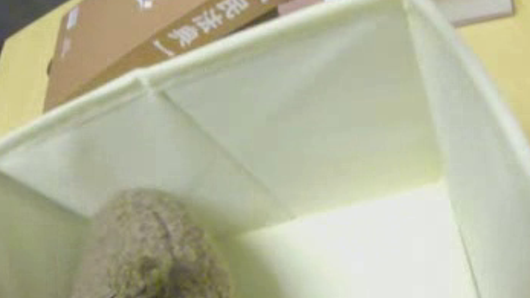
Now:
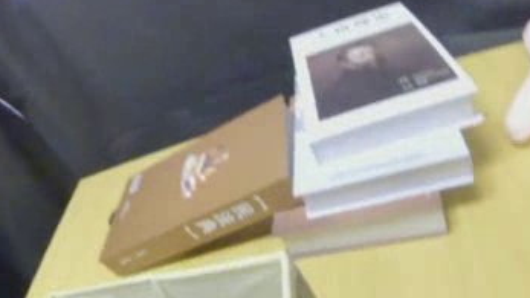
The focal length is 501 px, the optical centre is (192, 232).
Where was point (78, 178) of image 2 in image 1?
[1, 40]
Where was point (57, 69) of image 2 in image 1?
out of view
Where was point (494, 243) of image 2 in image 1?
out of view
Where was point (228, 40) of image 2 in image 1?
out of view
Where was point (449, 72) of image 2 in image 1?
out of view
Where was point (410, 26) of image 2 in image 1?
out of view
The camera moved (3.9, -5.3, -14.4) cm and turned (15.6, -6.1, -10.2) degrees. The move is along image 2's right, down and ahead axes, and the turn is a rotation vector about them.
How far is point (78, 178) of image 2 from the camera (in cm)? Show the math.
Same point in image 1: (1, 40)
Lens distortion: too large to triangulate
Depth ~ 105.2 cm
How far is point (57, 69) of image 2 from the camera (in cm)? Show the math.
Same point in image 1: out of view, so can't triangulate
Depth ~ 88.6 cm
